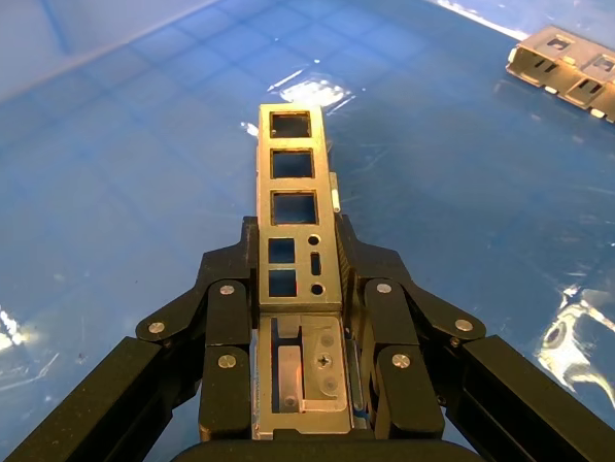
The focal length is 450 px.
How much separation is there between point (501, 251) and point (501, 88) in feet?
0.325

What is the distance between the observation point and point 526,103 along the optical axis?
0.750ft

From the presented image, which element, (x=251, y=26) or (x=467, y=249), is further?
(x=251, y=26)

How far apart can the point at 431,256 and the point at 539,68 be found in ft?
0.403

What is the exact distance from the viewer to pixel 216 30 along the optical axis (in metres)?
0.263

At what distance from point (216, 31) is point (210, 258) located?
0.179 meters

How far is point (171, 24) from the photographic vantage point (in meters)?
0.266

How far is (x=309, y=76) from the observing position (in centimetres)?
23.9

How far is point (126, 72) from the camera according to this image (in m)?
0.240

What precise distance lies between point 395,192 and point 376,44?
10.6 cm

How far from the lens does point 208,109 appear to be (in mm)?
224

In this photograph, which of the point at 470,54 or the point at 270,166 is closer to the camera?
the point at 270,166

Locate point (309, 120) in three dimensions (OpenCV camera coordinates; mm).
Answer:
(0, -47, 192)

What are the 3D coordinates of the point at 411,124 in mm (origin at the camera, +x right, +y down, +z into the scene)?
(49, -51, 220)

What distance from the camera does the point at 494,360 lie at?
0.099 metres

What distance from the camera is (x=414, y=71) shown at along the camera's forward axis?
0.242 m

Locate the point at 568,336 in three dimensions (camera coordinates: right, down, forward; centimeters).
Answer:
(8.9, 3.6, 16.1)

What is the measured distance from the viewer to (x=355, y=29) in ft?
0.865

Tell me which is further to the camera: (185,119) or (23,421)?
(185,119)

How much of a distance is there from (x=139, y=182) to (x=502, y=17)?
21.9 cm

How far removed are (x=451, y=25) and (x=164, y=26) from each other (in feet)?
0.558
